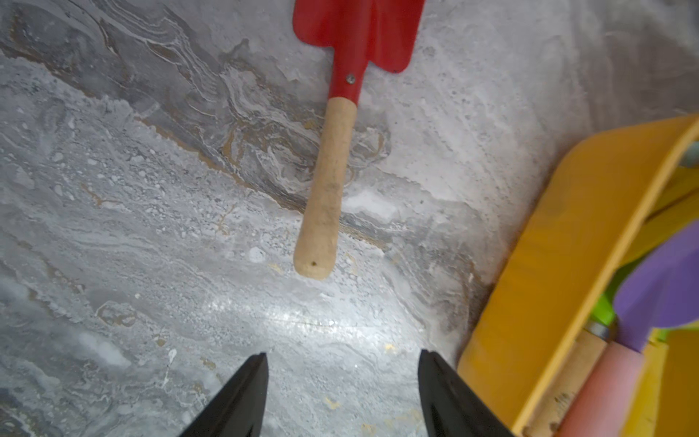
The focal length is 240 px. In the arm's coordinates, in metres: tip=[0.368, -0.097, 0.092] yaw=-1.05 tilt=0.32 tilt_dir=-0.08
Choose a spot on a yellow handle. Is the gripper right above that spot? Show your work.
Yellow handle: at (316, 244)
Spot straight below the gripper: (323, 278)
Error right in the image: about -0.007 m
Error up in the image: about 0.035 m
Image right, in the arm's axes = (cos(yaw), sin(yaw)) = (cos(-1.05), sin(-1.05)) = (0.498, -0.867)
Image up, in the arm's axes = (-sin(yaw), cos(yaw)) = (0.867, 0.498)
Move = error right * image right + error up * image up = -0.007 * (0.498, -0.867) + 0.035 * (0.867, 0.498) = (0.027, 0.023) m
New position = tip + move = (0.368, -0.097) + (0.027, 0.023) = (0.395, -0.074) m
Length of the move = sqrt(0.027^2 + 0.023^2) = 0.035 m
Lined up (within 0.02 m)? 0.035 >= 0.02, so no
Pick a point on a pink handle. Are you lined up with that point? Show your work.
Pink handle: at (598, 412)
Spot straight below the gripper: (323, 278)
Error right in the image: about 0.173 m
Error up in the image: about -0.078 m
Image right, in the arm's axes = (cos(yaw), sin(yaw)) = (cos(-1.05), sin(-1.05)) = (0.498, -0.867)
Image up, in the arm's axes = (-sin(yaw), cos(yaw)) = (0.867, 0.498)
Move = error right * image right + error up * image up = 0.173 * (0.498, -0.867) + (-0.078) * (0.867, 0.498) = (0.019, -0.189) m
New position = tip + move = (0.368, -0.097) + (0.019, -0.189) = (0.387, -0.286) m
Length of the move = sqrt(0.019^2 + (-0.189)^2) = 0.190 m
Lined up (within 0.02 m)? 0.190 >= 0.02, so no
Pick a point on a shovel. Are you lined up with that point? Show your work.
Shovel: at (370, 29)
Spot straight below the gripper: (323, 278)
Error right in the image: about 0.028 m
Error up in the image: about 0.139 m
Image right, in the arm's axes = (cos(yaw), sin(yaw)) = (cos(-1.05), sin(-1.05)) = (0.498, -0.867)
Image up, in the arm's axes = (-sin(yaw), cos(yaw)) = (0.867, 0.498)
Move = error right * image right + error up * image up = 0.028 * (0.498, -0.867) + 0.139 * (0.867, 0.498) = (0.134, 0.045) m
New position = tip + move = (0.368, -0.097) + (0.134, 0.045) = (0.502, -0.052) m
Length of the move = sqrt(0.134^2 + 0.045^2) = 0.141 m
Lined up (within 0.02 m)? 0.141 >= 0.02, so no
